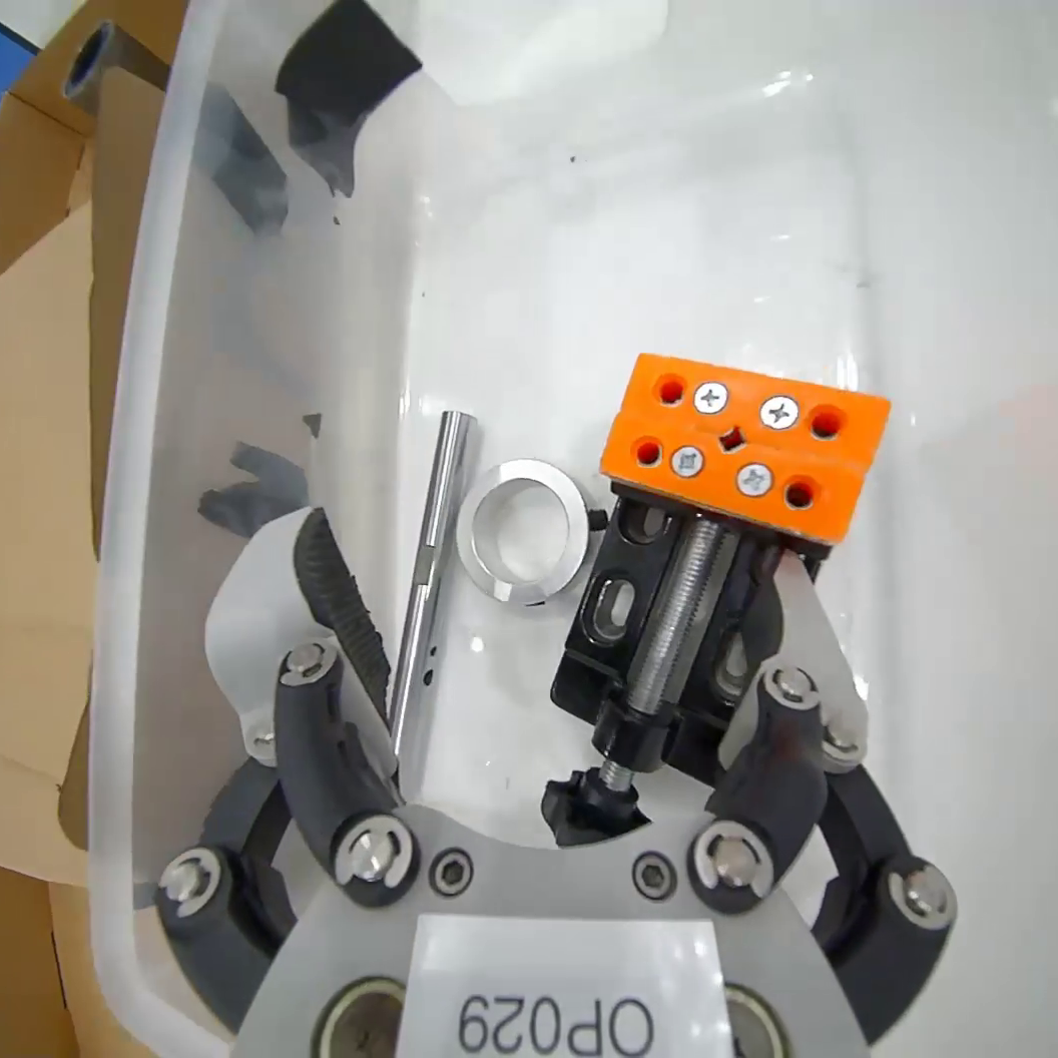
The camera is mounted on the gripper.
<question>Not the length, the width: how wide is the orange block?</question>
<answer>3.3 centimetres</answer>
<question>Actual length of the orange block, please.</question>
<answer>5.7 centimetres</answer>
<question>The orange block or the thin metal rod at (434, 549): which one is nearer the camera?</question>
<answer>The orange block</answer>
